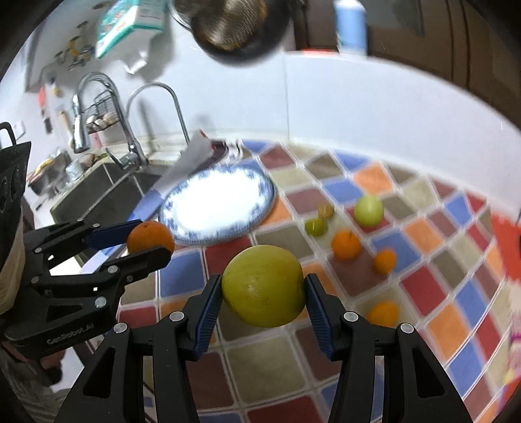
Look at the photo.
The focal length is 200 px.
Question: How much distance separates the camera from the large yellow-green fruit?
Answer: 9.3 centimetres

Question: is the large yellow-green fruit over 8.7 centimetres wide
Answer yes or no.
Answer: no

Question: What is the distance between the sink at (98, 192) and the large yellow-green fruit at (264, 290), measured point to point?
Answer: 76.2 centimetres

